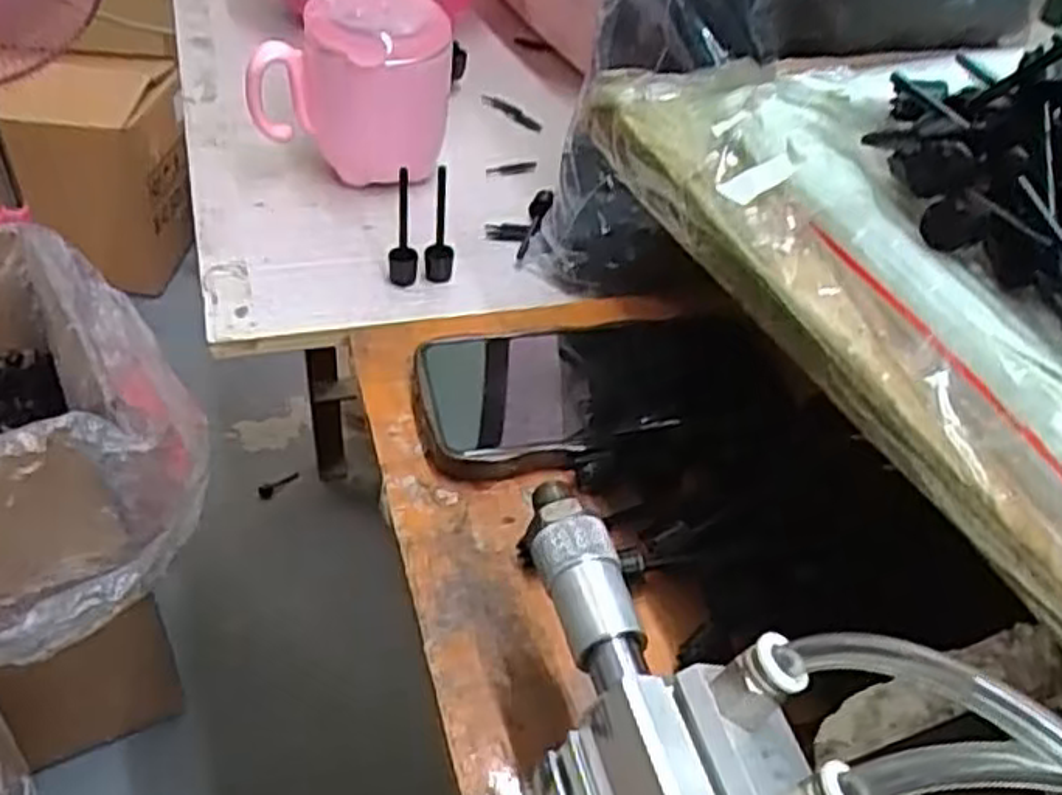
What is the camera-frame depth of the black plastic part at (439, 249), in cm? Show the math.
Opposite edges: (439, 165), (439, 283)
Real span parallel to the image plane ~ 6.1 cm
Apparent span = 283 - 165 = 118 px
Focal length ~ 960 px
Depth = focal length * real span / apparent span = 960 * 6.1 / 118 = 49.6 cm
